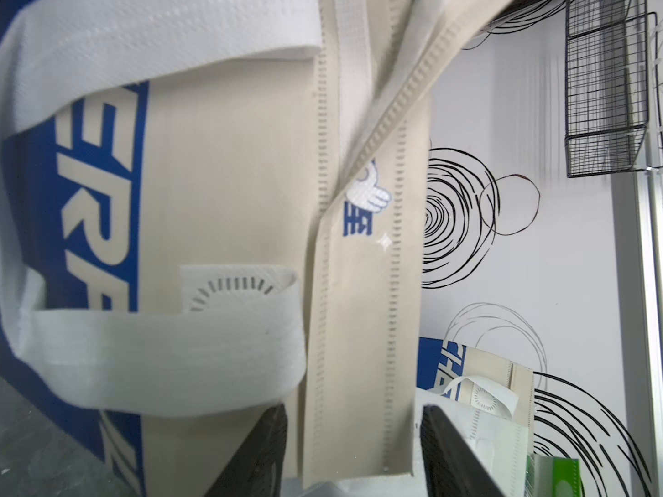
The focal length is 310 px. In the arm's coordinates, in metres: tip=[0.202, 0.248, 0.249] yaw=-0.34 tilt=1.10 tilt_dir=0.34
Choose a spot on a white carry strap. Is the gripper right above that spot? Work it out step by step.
White carry strap: at (112, 31)
Going straight down, the gripper lands at: (347, 417)
Offset right in the image ≈ -0.059 m
Offset up in the image ≈ 0.101 m
Image right, in the arm's axes = (cos(yaw), sin(yaw)) = (cos(-0.34), sin(-0.34)) = (0.943, -0.333)
Image up, in the arm's axes = (-sin(yaw), cos(yaw)) = (0.333, 0.943)
Move = offset right × image right + offset up × image up = -0.059 × (0.943, -0.333) + 0.101 × (0.333, 0.943) = (-0.022, 0.115) m
Target = tip + move = (0.202, 0.248) + (-0.022, 0.115) = (0.180, 0.363) m
Distance to move = √((-0.022)² + 0.115²) = 0.117 m
Lined up (within 0.02 m)? 0.117 ≥ 0.02, so no
